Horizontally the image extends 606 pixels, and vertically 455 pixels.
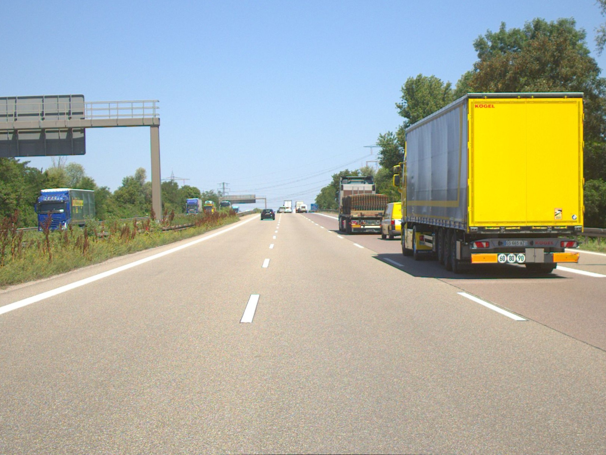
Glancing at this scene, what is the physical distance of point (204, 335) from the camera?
1606 centimetres

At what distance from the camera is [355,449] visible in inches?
331

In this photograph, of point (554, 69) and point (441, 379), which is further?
point (554, 69)

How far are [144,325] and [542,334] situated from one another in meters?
5.32

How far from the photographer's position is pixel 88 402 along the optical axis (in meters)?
10.4

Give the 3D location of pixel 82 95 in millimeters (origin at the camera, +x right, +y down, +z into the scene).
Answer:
(-12988, -7725, 76555)

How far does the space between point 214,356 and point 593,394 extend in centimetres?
451

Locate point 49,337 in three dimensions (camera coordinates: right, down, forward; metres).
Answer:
(-3.11, 1.34, 15.94)

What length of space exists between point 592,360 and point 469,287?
12.4 metres

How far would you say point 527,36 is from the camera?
7752cm

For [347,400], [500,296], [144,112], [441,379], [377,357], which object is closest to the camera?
[347,400]

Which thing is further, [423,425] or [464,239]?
[464,239]

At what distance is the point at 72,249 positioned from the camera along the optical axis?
1399 inches

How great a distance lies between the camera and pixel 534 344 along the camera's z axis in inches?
581

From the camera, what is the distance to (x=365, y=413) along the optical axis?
9.90 m

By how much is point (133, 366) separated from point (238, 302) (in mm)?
8989

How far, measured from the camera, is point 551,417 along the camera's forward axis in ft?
31.7

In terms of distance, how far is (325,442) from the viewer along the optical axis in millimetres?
8622

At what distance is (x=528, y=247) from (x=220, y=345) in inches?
544

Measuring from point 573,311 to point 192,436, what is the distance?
11.8m

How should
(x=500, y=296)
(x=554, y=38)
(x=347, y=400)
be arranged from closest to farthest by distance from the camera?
(x=347, y=400), (x=500, y=296), (x=554, y=38)

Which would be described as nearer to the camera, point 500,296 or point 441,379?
point 441,379

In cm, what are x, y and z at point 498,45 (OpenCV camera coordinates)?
(1191, -1100, 7895)
